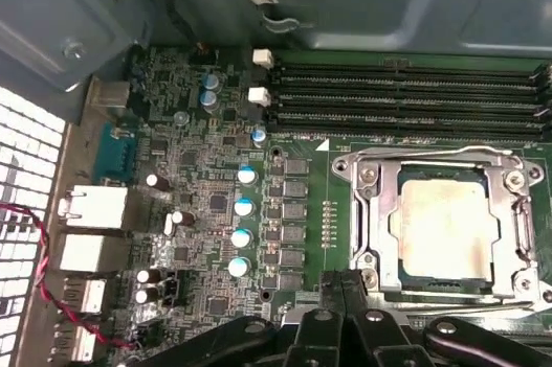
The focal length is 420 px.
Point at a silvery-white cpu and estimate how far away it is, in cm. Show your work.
Location: (445, 227)
Endpoints: (388, 227), (497, 230)
Apparent size = sqrt((497 - 388)^2 + (230 - 227)^2) = 109 px
Actual size: about 4.9 cm
Depth = focal length * actual size / apparent size = 420 * 4.9 / 109 = 18.9 cm
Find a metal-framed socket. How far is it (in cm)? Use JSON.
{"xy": [370, 213], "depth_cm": 19.0}
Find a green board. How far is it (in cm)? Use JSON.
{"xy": [191, 213], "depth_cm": 19.6}
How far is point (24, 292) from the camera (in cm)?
14.9
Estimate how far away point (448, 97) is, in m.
0.211
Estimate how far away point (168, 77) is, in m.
0.218
